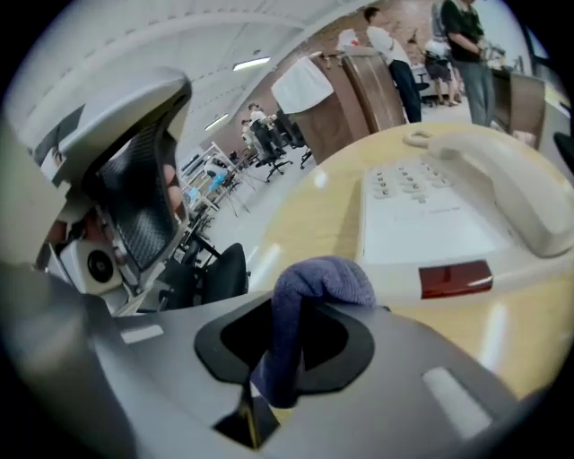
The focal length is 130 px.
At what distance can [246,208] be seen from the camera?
2530mm

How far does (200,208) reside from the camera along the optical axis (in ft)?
12.851

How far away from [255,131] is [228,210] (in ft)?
6.467

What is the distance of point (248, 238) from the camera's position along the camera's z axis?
1832 millimetres

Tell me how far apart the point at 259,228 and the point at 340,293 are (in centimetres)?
181.7

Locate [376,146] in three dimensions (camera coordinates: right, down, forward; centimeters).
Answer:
(19.7, -17.6, 24.7)

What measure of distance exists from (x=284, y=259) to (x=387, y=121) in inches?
49.30

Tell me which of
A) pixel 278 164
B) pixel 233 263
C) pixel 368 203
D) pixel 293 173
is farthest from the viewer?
pixel 278 164

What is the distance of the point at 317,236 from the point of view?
19.3 centimetres

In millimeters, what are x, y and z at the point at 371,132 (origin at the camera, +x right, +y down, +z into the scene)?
(550, -611, 705)

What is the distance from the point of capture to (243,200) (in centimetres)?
301.9

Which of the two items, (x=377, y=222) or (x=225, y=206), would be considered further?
(x=225, y=206)

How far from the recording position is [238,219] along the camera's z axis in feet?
8.266

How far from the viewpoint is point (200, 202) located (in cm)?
382.6

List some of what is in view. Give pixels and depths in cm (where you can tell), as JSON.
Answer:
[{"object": "red strip", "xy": [456, 278]}, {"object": "bunched blue cloth", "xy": [316, 285], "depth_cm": 8.2}]

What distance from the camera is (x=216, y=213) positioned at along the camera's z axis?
149.75 inches

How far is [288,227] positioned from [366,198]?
5.84 inches

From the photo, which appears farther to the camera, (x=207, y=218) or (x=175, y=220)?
(x=207, y=218)
